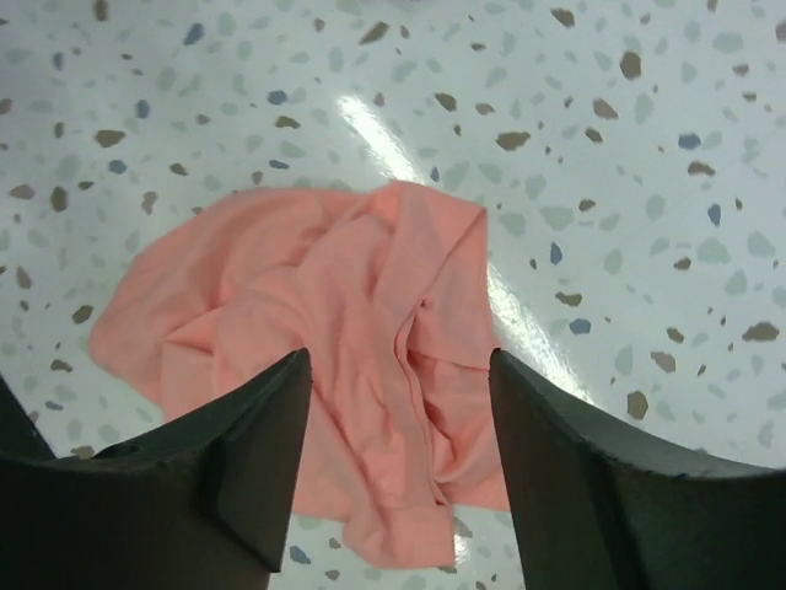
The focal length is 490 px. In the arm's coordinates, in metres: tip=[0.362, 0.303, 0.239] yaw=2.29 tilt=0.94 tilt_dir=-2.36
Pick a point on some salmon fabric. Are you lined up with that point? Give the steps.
Salmon fabric: pixel (370, 282)
Spot straight below the gripper: (423, 344)
Offset right in the image ≈ -0.034 m
Offset up in the image ≈ 0.042 m
Image right, in the arm's axes = (cos(yaw), sin(yaw)) = (cos(2.29), sin(2.29)) = (-0.659, 0.752)
Image up, in the arm's axes = (-sin(yaw), cos(yaw)) = (-0.752, -0.659)
Move = offset right · image right + offset up · image up = -0.034 · (-0.659, 0.752) + 0.042 · (-0.752, -0.659) = (-0.009, -0.053) m
Goal = tip + move = (0.362, 0.303) + (-0.009, -0.053) = (0.353, 0.250) m
Length of the move = √((-0.009)² + (-0.053)²) = 0.054 m
Lined up (within 0.02 m)? 0.054 ≥ 0.02, so no
